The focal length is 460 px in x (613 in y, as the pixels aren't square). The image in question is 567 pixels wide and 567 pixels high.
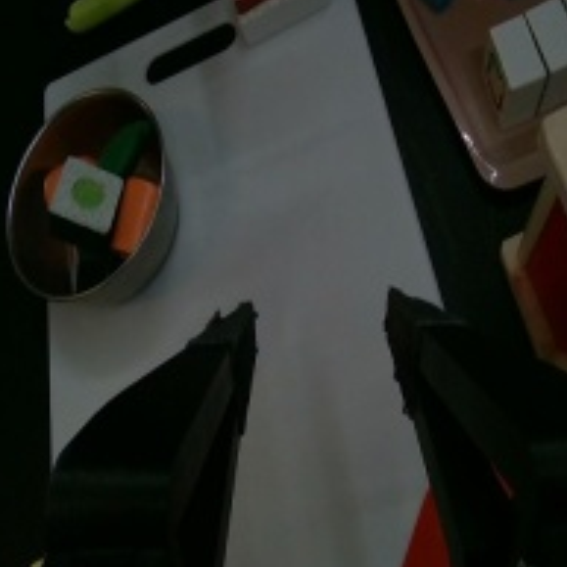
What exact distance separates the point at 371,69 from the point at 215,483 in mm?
290

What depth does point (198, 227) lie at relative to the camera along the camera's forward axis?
1.138ft

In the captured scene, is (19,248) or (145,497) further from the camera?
(19,248)

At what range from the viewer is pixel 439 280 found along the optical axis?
11.37 inches

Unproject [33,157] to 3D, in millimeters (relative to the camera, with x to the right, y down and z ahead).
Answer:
(-186, -71, 344)

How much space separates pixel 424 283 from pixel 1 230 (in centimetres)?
35.9

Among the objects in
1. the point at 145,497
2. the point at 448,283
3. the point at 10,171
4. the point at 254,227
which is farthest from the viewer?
the point at 10,171

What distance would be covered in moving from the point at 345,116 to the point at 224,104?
10.0 cm

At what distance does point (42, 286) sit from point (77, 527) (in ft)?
0.90

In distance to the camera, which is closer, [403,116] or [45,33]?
[403,116]

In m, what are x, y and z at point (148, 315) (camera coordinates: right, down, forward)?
(-0.098, 0.017, 0.338)

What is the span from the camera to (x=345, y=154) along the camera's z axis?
0.33 meters

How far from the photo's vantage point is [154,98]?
39.3 centimetres

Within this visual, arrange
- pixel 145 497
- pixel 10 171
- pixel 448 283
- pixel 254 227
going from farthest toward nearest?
pixel 10 171 > pixel 254 227 > pixel 448 283 > pixel 145 497

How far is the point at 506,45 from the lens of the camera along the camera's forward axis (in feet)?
0.86

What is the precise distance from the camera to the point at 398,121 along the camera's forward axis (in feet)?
1.07

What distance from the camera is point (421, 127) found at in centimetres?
32.0

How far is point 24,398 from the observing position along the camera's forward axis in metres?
0.35

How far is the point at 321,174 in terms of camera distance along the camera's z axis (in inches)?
12.99

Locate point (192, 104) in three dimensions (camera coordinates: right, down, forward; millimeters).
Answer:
(-75, -111, 379)

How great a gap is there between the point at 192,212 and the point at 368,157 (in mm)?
135

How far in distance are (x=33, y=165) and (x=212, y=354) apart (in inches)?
11.84

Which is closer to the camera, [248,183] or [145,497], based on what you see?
[145,497]
